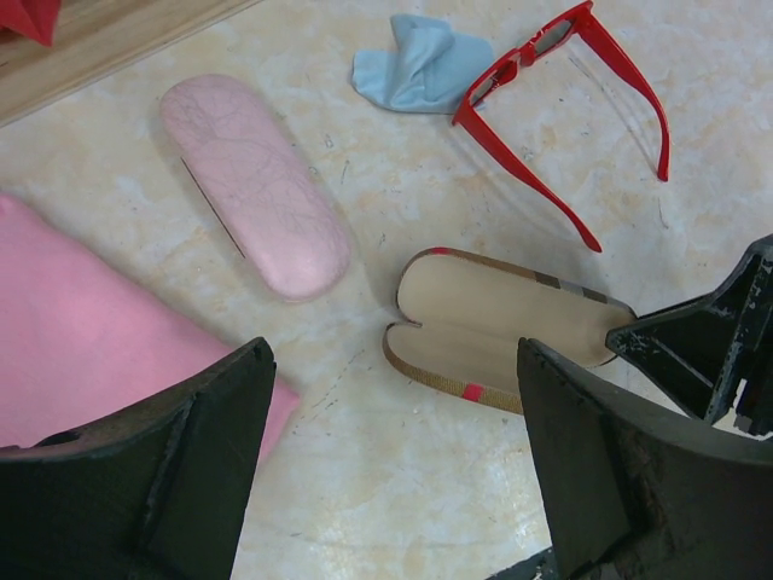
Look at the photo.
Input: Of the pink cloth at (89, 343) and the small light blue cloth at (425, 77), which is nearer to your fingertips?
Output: the pink cloth
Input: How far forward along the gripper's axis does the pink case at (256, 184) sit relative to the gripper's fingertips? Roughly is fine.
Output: 15 cm
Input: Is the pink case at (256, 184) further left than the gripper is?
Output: yes
